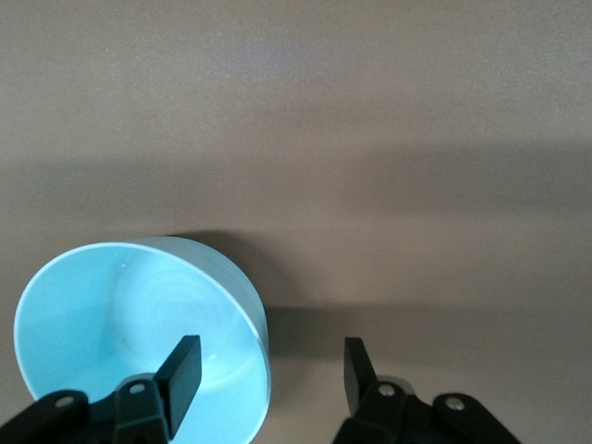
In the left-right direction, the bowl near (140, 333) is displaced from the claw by 7.8 centimeters left.
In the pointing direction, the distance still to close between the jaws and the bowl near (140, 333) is 3.7 centimeters.
